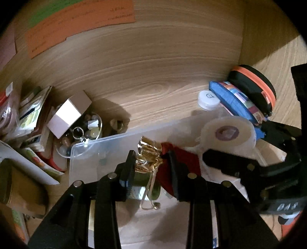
**I'm wondering how far the pink box seen at column 69, row 113 is from point column 164, row 116. Answer in cm.**
~21.5 cm.

**How far off is point column 169, row 33 from whoever took this picture, in cm?**
~17.6 cm.

**How far off is the pink box seen at column 69, row 113 from whoever took this picture, in cm?**
~14.4 cm.

**Relative to the camera, is point column 225, row 143 farther off than point column 122, row 70? (yes/no)**
No.

**Say which is more distant from the camera: point column 98, row 106 or point column 164, row 116.**
Point column 164, row 116.

**Find the depth of point column 205, row 29. Answer in cm.**
~18.0 cm.

**Can you tell how far point column 173, row 87 is from the camera, in cm?**
~27.2 cm.

